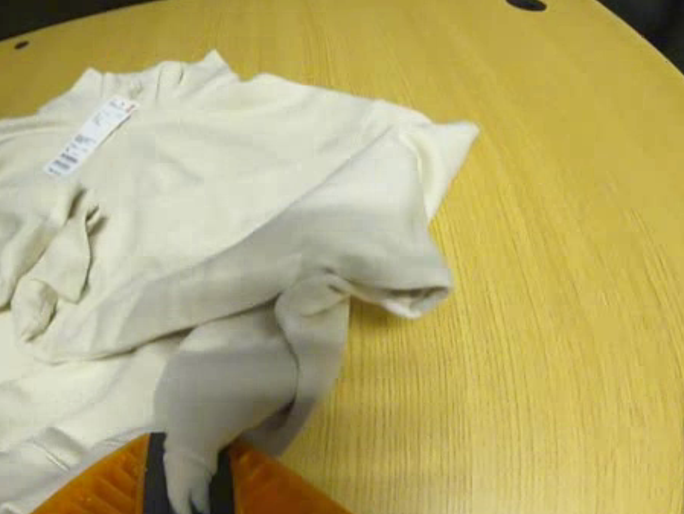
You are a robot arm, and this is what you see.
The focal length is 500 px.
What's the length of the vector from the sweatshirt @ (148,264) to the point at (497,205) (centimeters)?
25.7cm
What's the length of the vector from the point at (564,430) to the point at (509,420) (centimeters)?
3.8cm
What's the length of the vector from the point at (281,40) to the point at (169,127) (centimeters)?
19.7cm
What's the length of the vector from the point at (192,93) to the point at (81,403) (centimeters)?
33.8cm
